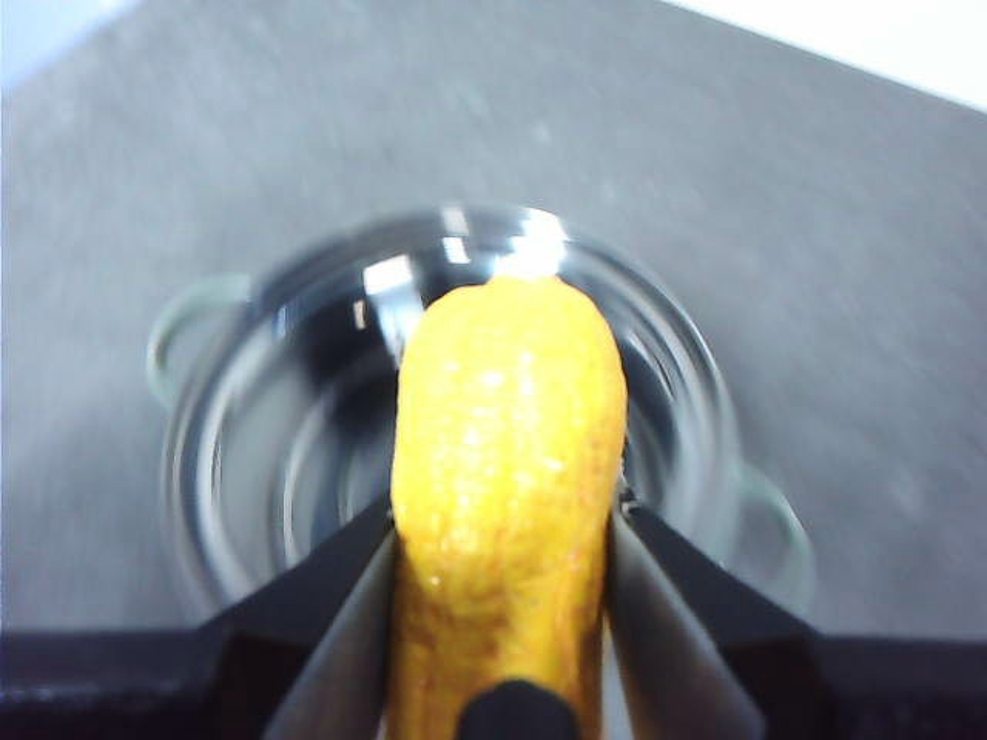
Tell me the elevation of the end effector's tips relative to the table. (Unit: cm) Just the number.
26.8
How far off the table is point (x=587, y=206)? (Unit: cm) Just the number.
0.0
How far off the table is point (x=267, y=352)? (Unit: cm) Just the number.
12.5
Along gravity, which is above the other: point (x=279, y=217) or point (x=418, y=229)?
point (x=418, y=229)
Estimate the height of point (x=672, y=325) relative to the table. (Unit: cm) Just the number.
13.4
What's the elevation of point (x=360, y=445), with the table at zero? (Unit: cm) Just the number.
5.2
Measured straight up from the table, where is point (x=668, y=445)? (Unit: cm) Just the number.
10.4
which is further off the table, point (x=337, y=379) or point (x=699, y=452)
point (x=699, y=452)
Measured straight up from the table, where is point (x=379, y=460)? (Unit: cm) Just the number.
4.9
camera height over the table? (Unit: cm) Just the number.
39.8
